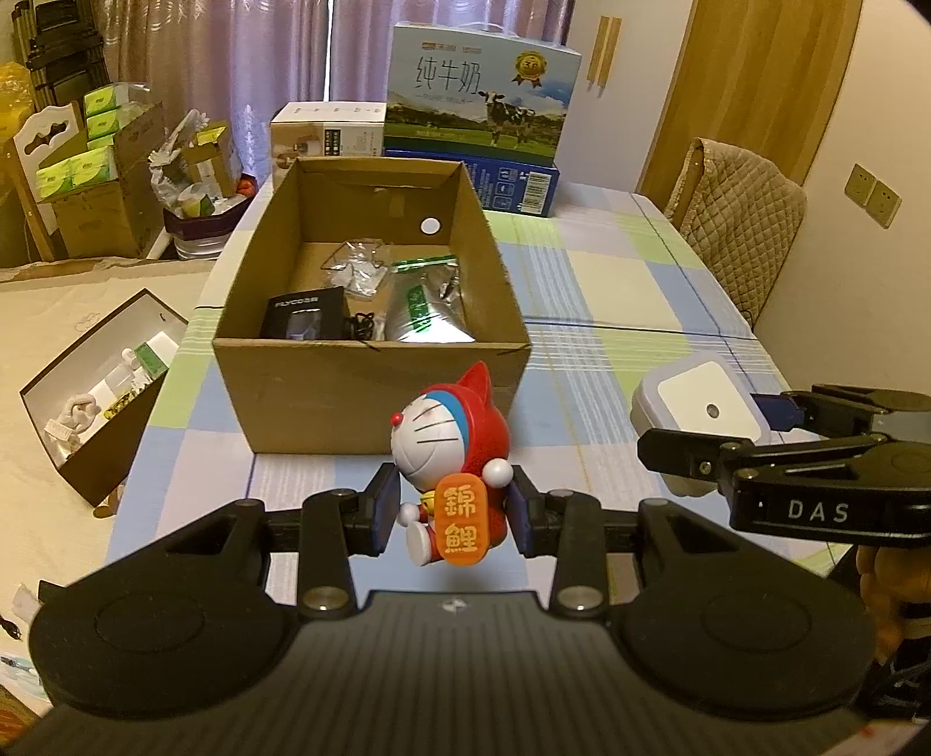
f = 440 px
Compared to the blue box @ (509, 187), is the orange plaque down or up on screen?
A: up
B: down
B
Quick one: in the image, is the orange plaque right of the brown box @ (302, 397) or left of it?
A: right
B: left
A
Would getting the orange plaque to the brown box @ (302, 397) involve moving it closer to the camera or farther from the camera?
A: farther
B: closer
A
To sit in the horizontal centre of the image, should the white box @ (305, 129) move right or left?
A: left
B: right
B
